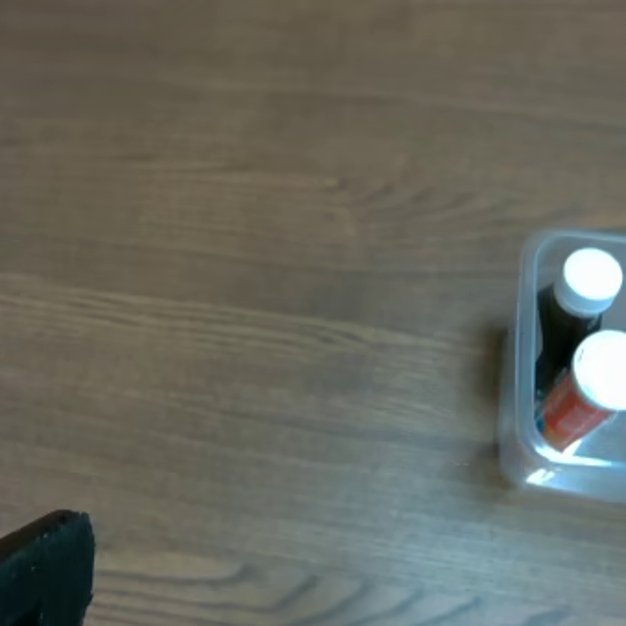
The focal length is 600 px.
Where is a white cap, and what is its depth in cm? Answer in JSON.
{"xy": [589, 285], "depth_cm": 29.4}
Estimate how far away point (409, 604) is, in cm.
33.7
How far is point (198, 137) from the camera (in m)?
0.48
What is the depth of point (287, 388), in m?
0.39
